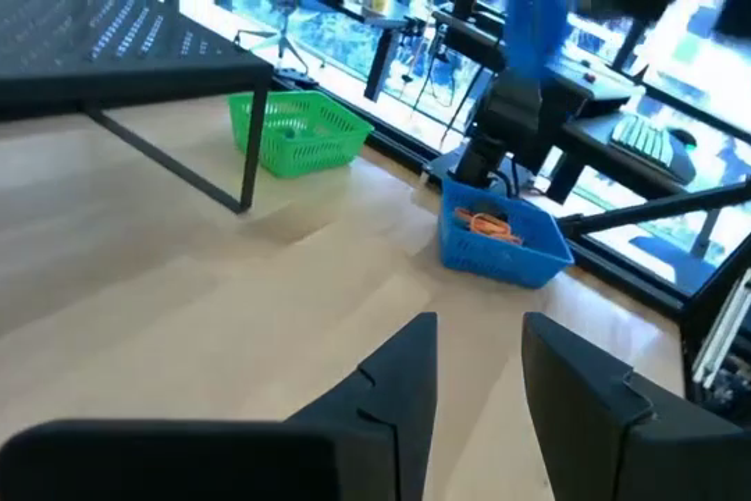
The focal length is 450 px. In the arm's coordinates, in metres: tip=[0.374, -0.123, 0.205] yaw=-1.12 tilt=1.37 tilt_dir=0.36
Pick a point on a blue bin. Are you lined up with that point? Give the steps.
Blue bin: at (523, 265)
Spot straight below the gripper: below the picture
Offset right in the picture ≈ 0.161 m
Offset up in the picture ≈ 0.339 m
Picture right, in the arm's axes = (cos(yaw), sin(yaw)) = (cos(-1.12), sin(-1.12)) = (0.436, -0.900)
Picture up, in the arm's axes = (-sin(yaw), cos(yaw)) = (0.900, 0.436)
Move = offset right × picture right + offset up × picture up = 0.161 × (0.436, -0.900) + 0.339 × (0.900, 0.436) = (0.375, 0.003) m
New position = tip + move = (0.374, -0.123) + (0.375, 0.003) = (0.749, -0.120) m
Length of the move = √(0.375² + 0.003²) = 0.375 m
Lined up (within 0.02 m)? 0.375 ≥ 0.02, so no
